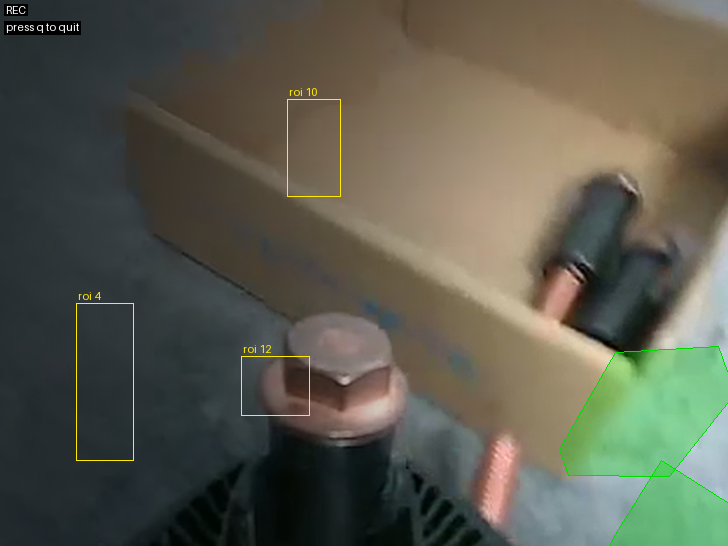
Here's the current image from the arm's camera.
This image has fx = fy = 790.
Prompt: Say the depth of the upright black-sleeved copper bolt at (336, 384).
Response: Approx. 10.0 cm.

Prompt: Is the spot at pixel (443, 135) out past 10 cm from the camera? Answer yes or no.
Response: Yes.

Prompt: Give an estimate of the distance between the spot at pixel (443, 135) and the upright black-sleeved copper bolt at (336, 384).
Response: Approx. 21.0 cm.

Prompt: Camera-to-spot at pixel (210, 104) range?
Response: Approx. 25.0 cm.

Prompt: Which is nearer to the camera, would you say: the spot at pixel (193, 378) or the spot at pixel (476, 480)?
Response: The spot at pixel (476, 480).

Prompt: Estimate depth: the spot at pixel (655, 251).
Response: Approx. 23.5 cm.

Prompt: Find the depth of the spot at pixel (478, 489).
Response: Approx. 17.3 cm.

